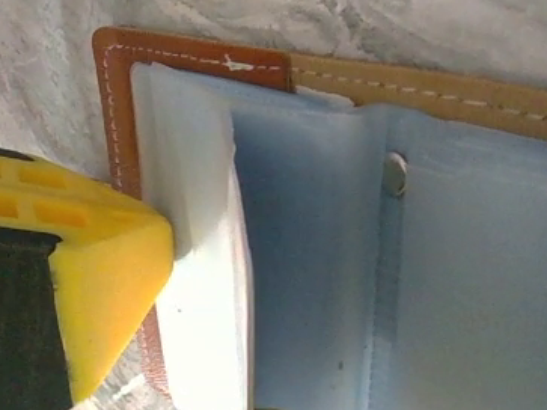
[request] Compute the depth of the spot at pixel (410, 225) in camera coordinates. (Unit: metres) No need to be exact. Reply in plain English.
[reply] The spot at pixel (410, 225) lies at roughly 0.09 metres from the camera.
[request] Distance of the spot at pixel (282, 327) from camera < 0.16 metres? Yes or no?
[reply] Yes.
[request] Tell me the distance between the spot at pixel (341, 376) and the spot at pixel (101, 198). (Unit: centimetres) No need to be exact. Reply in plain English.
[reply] The distance separating the spot at pixel (341, 376) and the spot at pixel (101, 198) is roughly 6 centimetres.
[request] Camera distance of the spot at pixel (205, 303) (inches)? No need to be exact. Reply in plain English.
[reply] From the lens, the spot at pixel (205, 303) is about 5 inches away.
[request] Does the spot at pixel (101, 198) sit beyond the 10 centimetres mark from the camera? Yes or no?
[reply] Yes.
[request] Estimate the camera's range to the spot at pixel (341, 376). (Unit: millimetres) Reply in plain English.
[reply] The spot at pixel (341, 376) sits 112 millimetres from the camera.
